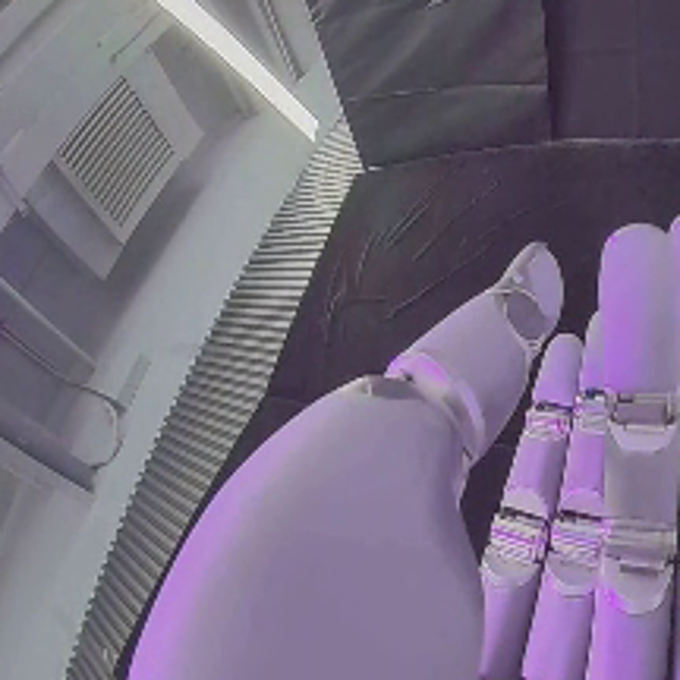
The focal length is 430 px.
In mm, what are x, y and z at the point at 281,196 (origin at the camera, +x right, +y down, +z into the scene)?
(-264, -507, 1888)

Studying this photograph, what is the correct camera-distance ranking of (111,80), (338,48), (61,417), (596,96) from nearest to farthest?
(596,96) < (338,48) < (111,80) < (61,417)

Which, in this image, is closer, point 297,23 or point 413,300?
point 413,300

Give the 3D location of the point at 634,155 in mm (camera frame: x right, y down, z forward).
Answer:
(781, -450, 972)

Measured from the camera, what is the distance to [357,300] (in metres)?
1.186

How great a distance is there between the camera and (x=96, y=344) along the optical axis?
2.006 metres

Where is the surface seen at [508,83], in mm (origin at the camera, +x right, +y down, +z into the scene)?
(451, -614, 1110)

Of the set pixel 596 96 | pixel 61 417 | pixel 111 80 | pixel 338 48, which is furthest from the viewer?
pixel 61 417

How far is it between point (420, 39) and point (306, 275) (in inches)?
27.92

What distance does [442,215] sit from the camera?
3.899ft

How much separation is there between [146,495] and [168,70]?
1.647m

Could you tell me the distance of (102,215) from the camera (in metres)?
1.900

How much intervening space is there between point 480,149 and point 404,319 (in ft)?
1.822

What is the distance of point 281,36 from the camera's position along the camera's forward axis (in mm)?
2312

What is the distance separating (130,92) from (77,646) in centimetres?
188.2

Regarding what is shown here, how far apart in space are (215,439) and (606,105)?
57.62 inches

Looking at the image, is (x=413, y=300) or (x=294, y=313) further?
(x=294, y=313)

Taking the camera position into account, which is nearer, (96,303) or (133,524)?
(133,524)

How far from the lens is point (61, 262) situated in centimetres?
183.6

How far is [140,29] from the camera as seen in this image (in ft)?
4.982

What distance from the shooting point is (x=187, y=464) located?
4.633 feet

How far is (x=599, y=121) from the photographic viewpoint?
1.071m

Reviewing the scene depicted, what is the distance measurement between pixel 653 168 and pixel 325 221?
1.093 m
